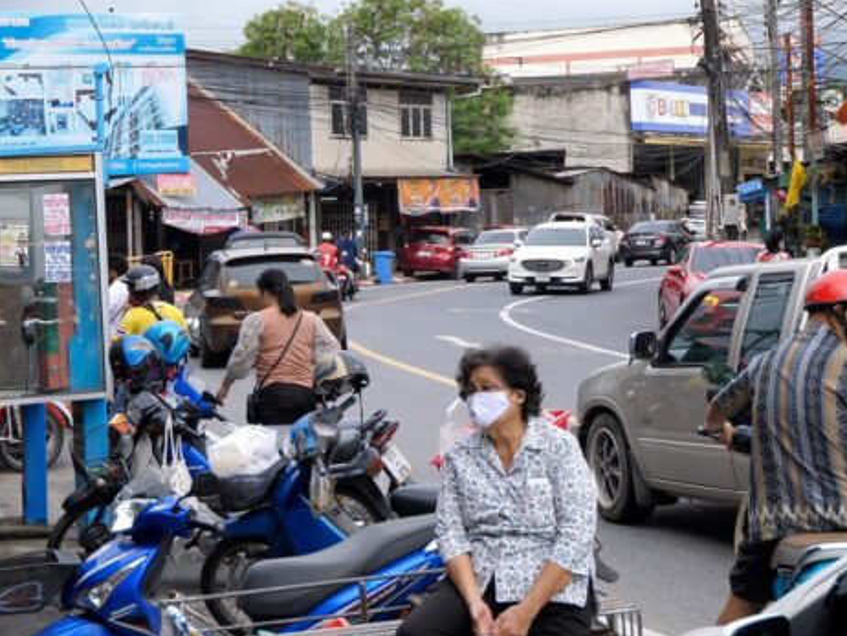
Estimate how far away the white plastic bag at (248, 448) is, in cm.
894.5
